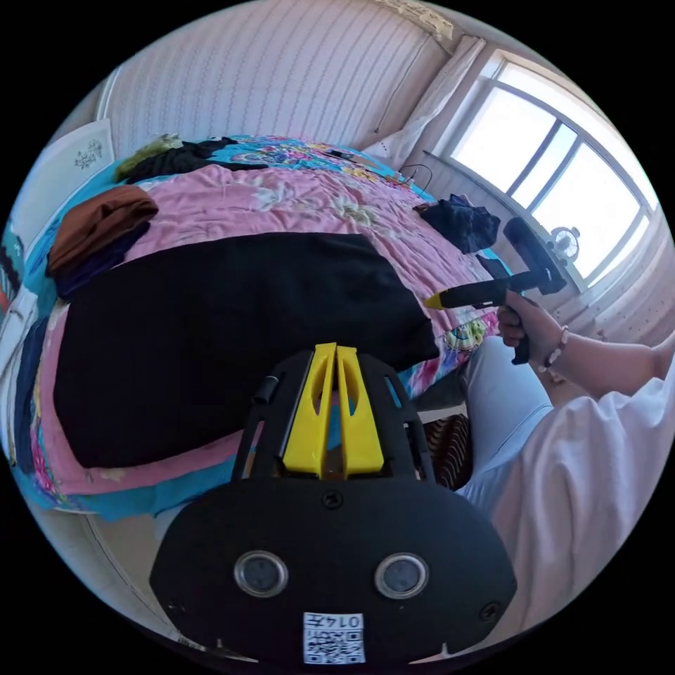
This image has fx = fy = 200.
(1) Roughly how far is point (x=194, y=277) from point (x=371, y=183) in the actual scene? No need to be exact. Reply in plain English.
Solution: Around 102 centimeters.
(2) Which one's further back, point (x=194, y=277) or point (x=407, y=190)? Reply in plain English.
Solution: Point (x=407, y=190).
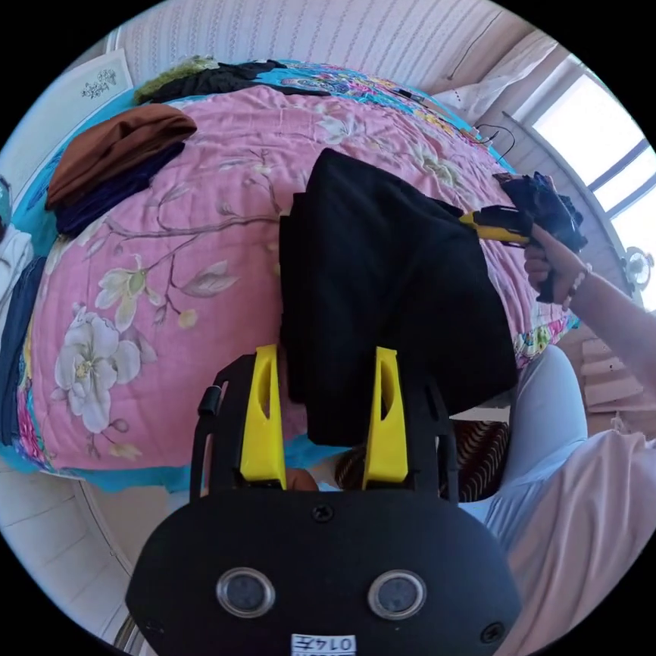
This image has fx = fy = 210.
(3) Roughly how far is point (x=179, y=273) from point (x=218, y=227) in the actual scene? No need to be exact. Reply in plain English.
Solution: Around 7 centimeters.
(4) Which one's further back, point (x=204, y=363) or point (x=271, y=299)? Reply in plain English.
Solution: Point (x=271, y=299).
